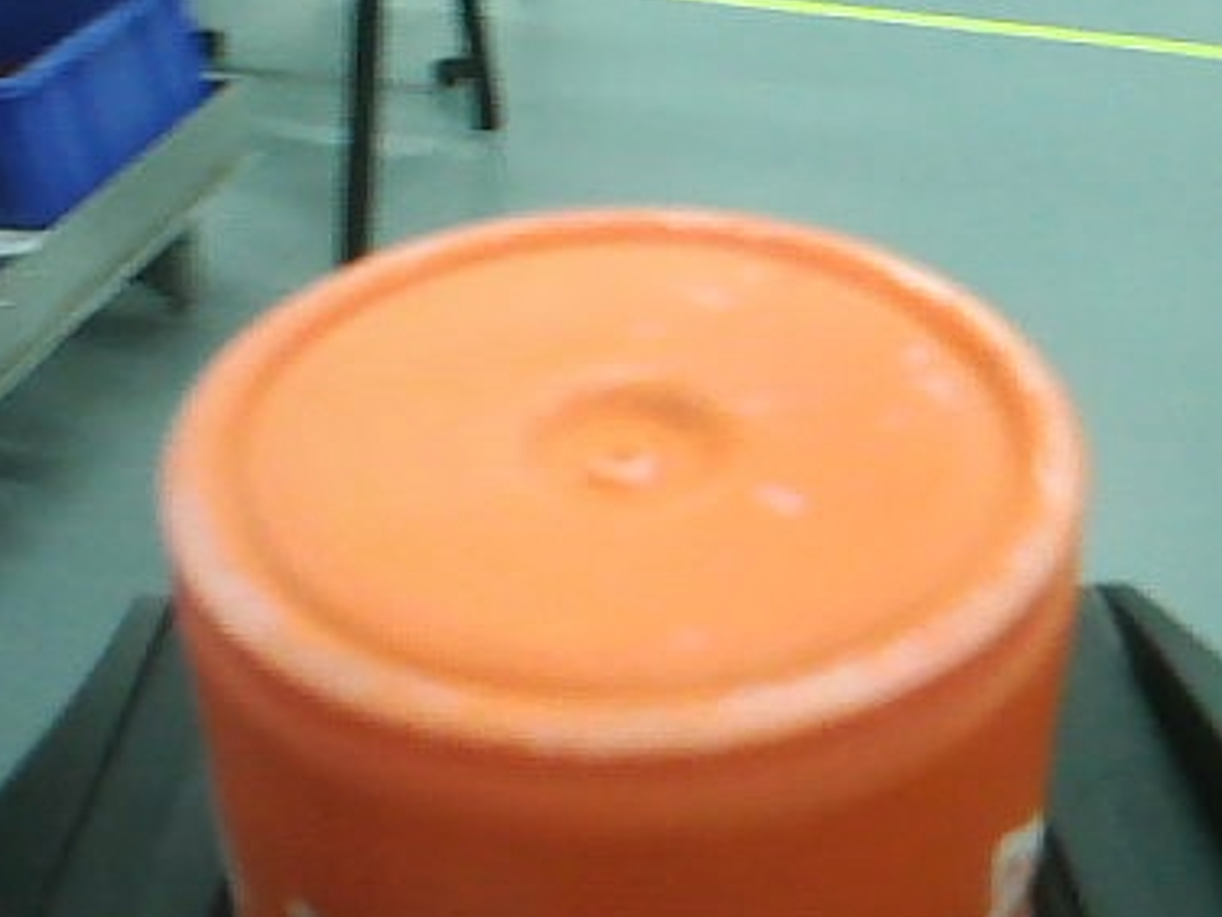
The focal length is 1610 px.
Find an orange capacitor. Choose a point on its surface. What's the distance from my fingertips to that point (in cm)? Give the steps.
Where the fingertips would meet: pixel (618, 662), depth ≈ 12.0 cm
Orange capacitor: pixel (625, 547), depth ≈ 7.7 cm
Forward = object depth − fingertip depth = 7.7 − 12.0 = -4.3 cm
Right of the fingertips ≈ 0.0 cm
Down from the fingertips ≈ -1.6 cm
Total distance = √(forward² + right² + down²) = √((-4.3)² + 0.0² + (-1.6)²) = 4.6 cm
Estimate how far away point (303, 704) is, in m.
0.07
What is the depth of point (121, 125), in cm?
181.6
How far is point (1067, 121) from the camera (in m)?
2.81
